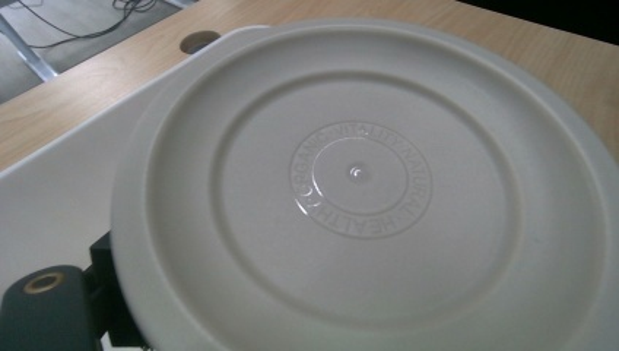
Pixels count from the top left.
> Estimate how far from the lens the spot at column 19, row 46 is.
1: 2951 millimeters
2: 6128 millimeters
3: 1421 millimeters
3
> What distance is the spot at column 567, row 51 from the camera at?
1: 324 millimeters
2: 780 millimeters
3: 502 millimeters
1
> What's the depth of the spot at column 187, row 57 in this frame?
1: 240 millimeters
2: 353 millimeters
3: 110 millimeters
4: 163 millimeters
2
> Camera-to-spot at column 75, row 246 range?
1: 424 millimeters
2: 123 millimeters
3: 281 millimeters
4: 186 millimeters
4
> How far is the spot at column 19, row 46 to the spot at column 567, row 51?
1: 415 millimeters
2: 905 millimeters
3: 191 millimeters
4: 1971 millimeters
4
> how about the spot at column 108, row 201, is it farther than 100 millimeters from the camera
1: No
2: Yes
2
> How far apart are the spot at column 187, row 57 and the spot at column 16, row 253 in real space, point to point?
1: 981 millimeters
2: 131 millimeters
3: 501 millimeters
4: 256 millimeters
4
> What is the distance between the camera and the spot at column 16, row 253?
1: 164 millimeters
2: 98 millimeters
1
